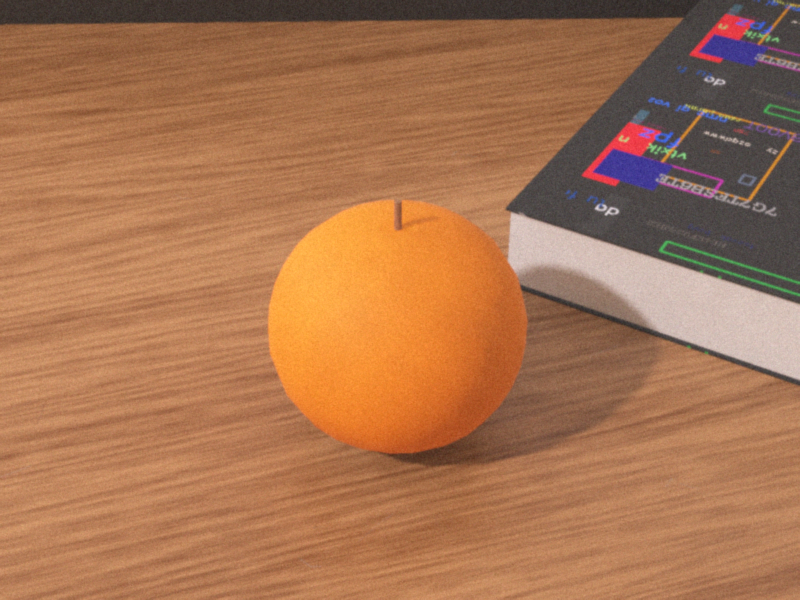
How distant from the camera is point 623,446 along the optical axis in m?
0.466

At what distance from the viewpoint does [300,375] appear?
1.408 ft

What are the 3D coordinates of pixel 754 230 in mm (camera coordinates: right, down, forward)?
(127, -25, 504)

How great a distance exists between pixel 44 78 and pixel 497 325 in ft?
1.071

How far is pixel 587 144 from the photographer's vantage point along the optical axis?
0.550 meters

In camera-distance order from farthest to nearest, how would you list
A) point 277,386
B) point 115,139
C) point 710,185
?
point 115,139 → point 710,185 → point 277,386

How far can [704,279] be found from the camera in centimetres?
48.9

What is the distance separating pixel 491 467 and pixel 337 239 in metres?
0.092

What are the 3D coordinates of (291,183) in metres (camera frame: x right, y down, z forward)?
(-0.046, -0.049, 0.591)

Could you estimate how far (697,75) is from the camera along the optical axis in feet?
1.950

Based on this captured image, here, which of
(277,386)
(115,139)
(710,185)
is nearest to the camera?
(277,386)

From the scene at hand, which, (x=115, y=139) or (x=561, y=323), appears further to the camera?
(x=115, y=139)

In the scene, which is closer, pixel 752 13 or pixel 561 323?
pixel 561 323

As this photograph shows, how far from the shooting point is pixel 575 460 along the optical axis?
0.460 metres

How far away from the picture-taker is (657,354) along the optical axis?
0.503m

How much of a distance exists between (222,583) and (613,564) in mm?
118

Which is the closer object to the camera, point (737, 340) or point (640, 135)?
point (737, 340)

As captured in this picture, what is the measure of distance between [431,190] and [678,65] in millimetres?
120

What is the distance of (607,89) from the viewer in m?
0.655

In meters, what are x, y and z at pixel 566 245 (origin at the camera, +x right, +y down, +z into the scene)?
(0.061, -0.020, 0.512)

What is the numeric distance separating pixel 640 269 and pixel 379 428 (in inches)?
5.04

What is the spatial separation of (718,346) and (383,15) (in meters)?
0.288

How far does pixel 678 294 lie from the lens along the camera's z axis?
498 mm
